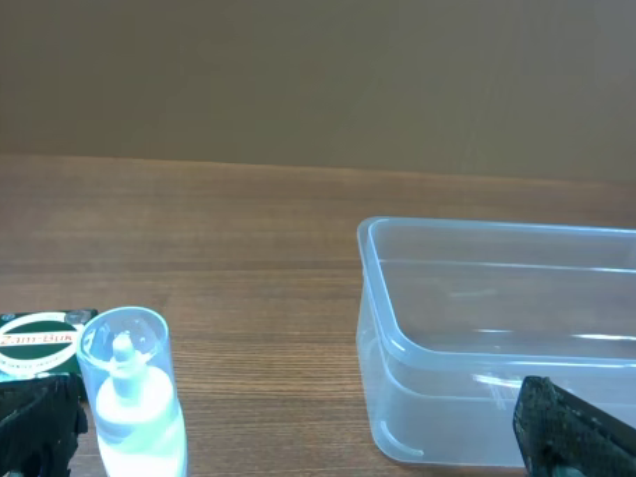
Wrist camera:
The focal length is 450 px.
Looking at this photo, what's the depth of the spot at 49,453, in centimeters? 8.2 cm
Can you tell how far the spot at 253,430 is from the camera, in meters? 0.276 m
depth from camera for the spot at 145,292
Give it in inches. 14.7 in
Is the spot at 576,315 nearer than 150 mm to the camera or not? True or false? False
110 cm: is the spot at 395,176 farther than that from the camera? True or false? False
